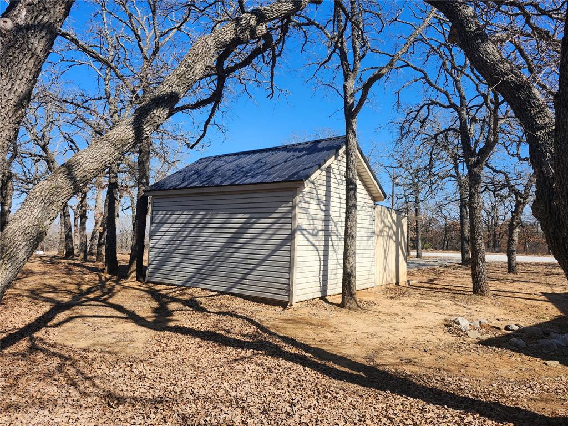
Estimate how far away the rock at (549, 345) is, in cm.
513.8
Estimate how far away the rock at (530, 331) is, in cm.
599.5
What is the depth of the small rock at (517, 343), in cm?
524.7
